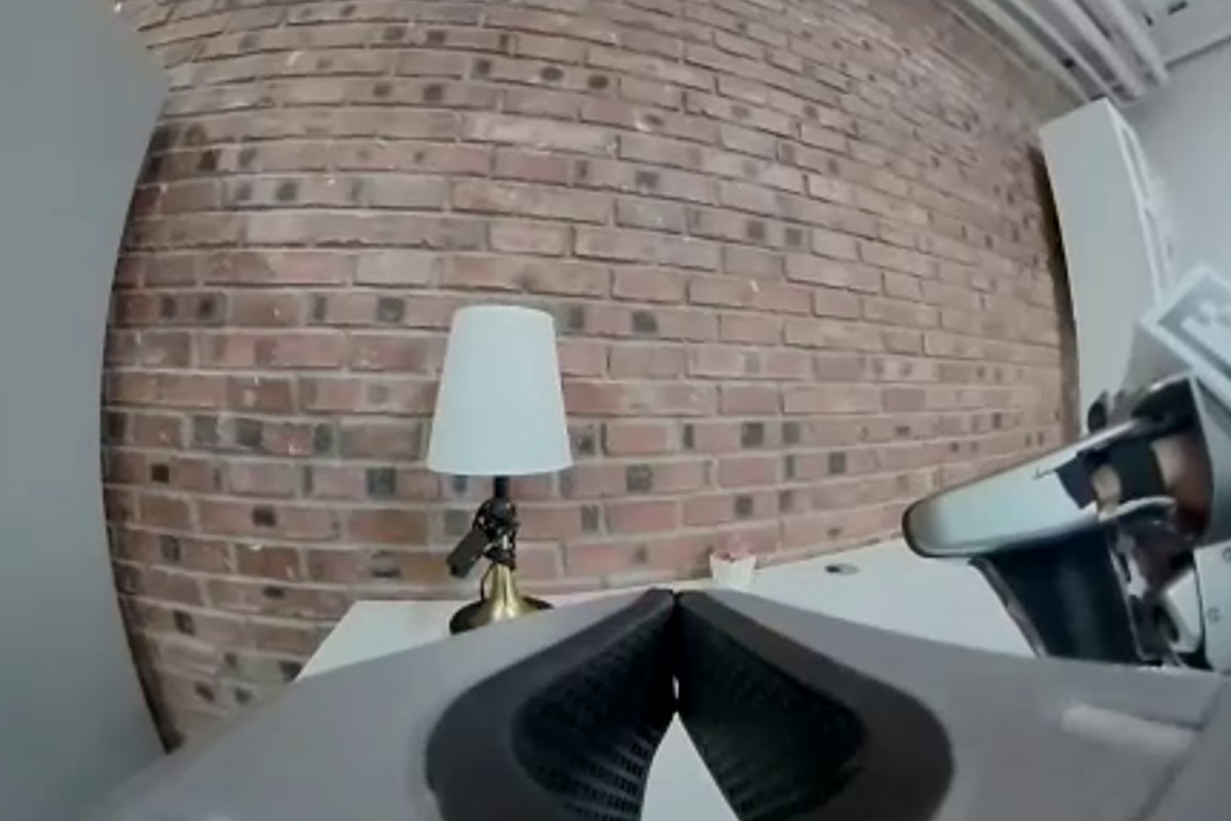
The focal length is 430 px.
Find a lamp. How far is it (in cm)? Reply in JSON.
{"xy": [496, 421], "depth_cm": 41.1}
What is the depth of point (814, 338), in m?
0.76
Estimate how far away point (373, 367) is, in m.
0.52
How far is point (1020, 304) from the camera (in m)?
1.02
